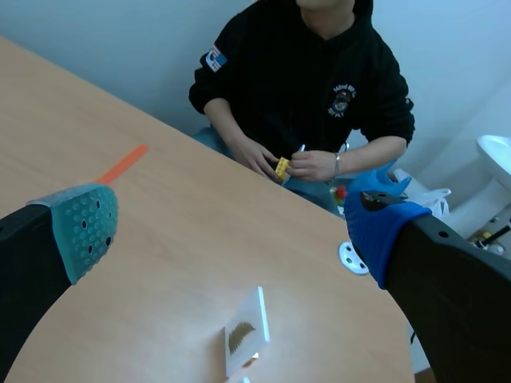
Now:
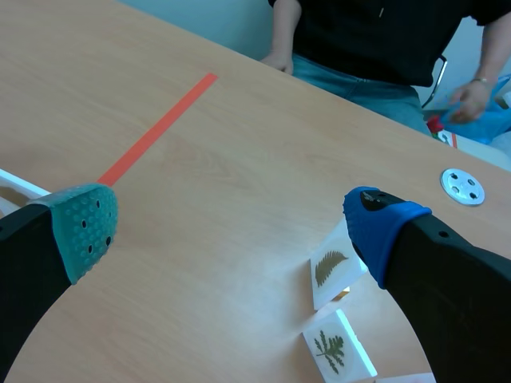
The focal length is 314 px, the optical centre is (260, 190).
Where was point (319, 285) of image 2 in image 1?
[231, 353]
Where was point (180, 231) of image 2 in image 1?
[100, 302]
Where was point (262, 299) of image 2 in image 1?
[178, 369]
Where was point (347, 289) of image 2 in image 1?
[256, 355]
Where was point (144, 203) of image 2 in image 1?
hidden
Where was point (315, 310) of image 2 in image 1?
[227, 377]
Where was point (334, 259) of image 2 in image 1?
[244, 329]
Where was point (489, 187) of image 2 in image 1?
hidden
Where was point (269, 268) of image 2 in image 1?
[186, 337]
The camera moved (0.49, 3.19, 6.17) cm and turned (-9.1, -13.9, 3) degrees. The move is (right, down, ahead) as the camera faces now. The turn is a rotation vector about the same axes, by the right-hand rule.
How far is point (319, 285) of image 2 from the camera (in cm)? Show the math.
Same point in image 1: (231, 353)
Lens distortion: small
With the camera's turn undone = (231, 353) rotated by (9.1, 13.9, -3) degrees = (314, 294)
Disparity in y = 294 - 285 = 9 px, too small to triangulate
Depth ≈ 34.9 cm
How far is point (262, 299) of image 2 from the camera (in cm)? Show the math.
Same point in image 1: (178, 369)
Lens distortion: small
With the camera's turn undone = (178, 369) rotated by (9.1, 13.9, -3) degrees = (266, 306)
Disparity in y = 306 - 299 = 7 px, too small to triangulate
Depth ≈ 35.0 cm
